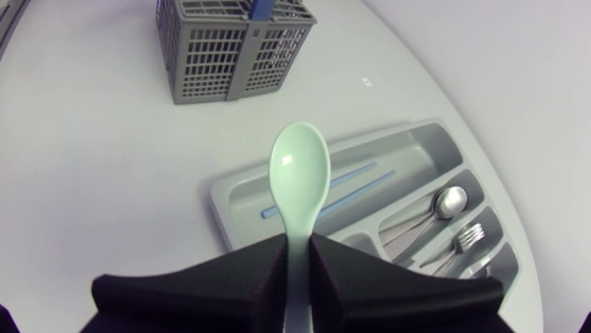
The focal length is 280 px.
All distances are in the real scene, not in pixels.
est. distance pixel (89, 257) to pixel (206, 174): 14 centimeters
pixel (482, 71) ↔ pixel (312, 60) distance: 40 centimeters
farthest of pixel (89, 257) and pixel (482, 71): pixel (482, 71)
